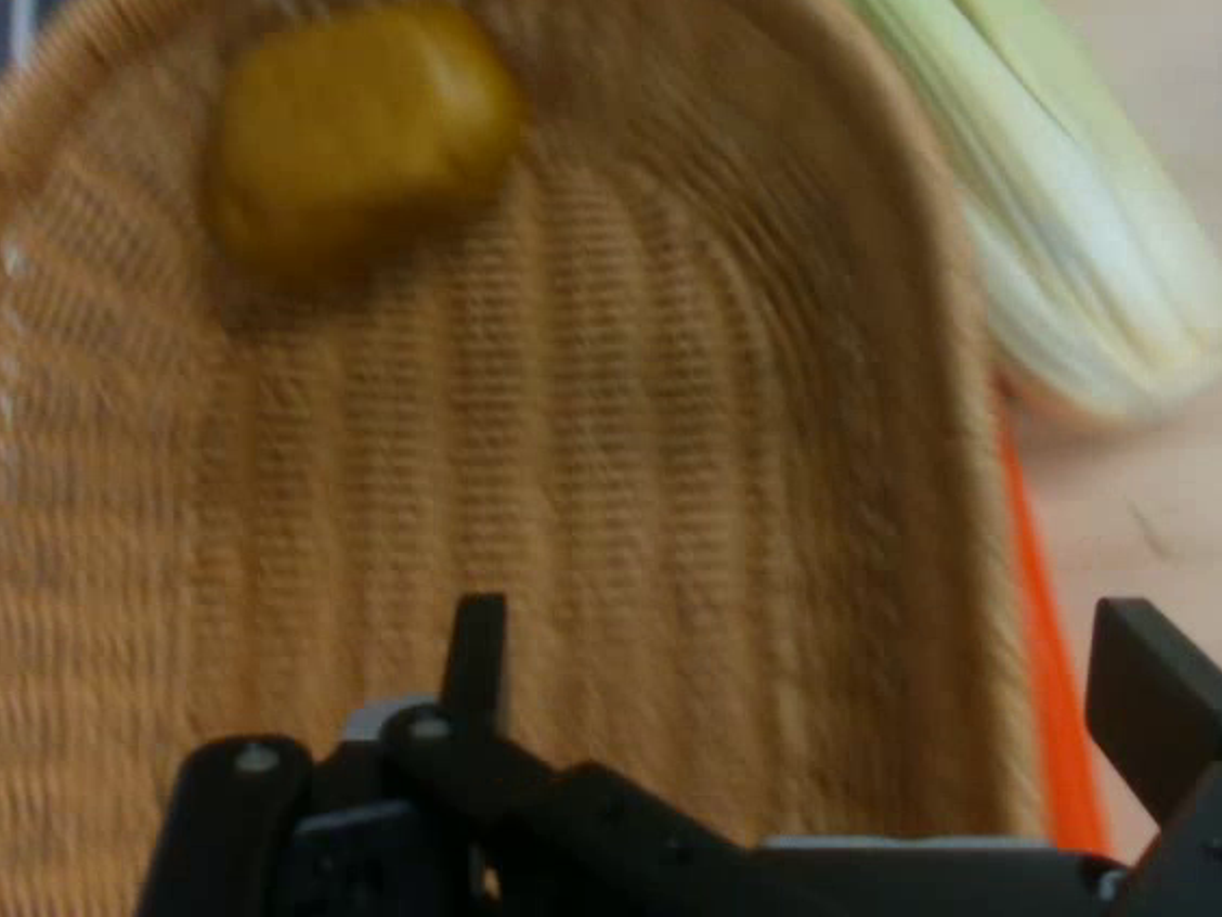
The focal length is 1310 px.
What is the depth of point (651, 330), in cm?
36.3
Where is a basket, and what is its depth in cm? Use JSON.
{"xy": [674, 408], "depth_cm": 35.7}
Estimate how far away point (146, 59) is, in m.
0.363
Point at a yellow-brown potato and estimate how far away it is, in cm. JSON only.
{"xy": [367, 124], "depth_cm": 34.0}
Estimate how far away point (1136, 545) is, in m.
0.326
